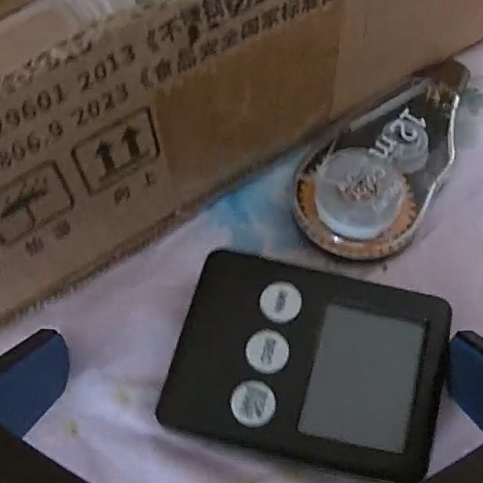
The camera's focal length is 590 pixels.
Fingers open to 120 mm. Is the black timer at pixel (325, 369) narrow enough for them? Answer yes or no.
Yes.

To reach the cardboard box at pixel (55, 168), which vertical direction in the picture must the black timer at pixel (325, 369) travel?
up

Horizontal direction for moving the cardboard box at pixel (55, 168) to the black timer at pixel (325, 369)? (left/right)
right

